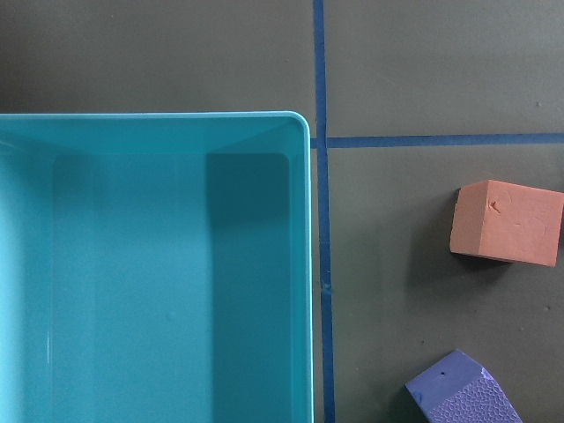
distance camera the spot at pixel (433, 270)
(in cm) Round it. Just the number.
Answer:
38
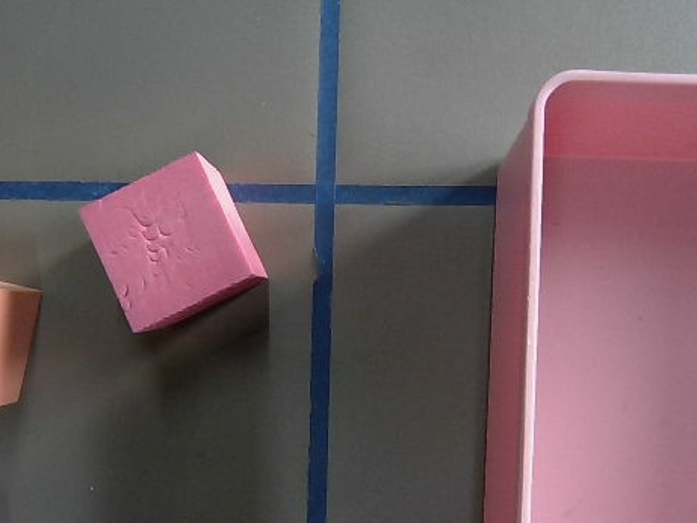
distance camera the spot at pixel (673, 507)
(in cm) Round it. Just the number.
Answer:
35
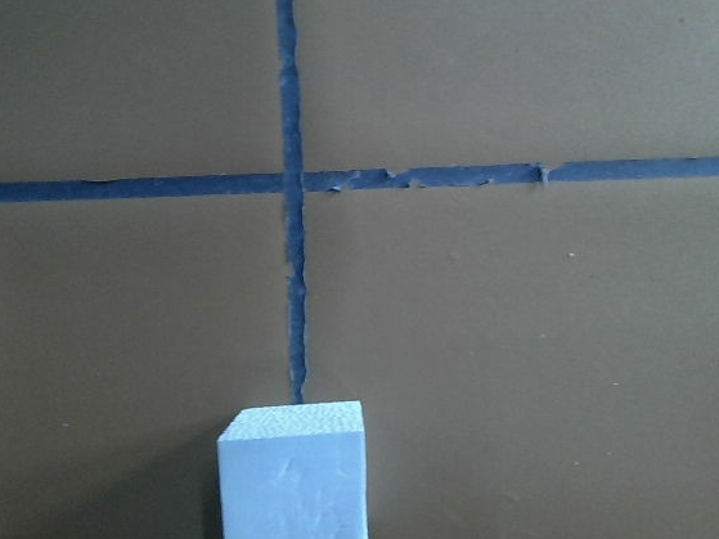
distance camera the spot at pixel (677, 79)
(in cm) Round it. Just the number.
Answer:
30
